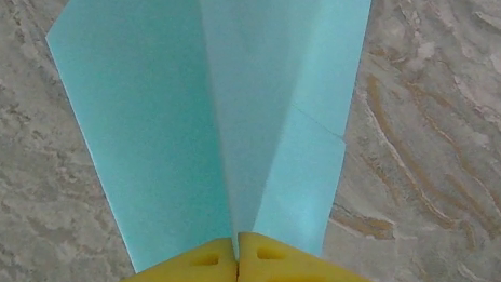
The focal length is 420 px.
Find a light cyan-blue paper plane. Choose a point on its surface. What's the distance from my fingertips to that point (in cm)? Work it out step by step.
Where the fingertips would meet: pixel (237, 257), depth ~ 9.3 cm
Light cyan-blue paper plane: pixel (205, 43), depth ~ 13.2 cm
Ahead = object depth - fingertip depth = 13.2 - 9.3 = 3.9 cm
Right of the fingertips ~ -0.9 cm
Down from the fingertips ~ -5.2 cm
Straight-line distance = sqrt(ahead**2 + right**2 + down**2) = sqrt(3.9**2 + (-0.9)**2 + (-5.2)**2) = 6.6 cm
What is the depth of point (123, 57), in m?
0.127
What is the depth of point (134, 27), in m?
0.132
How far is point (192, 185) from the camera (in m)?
0.113
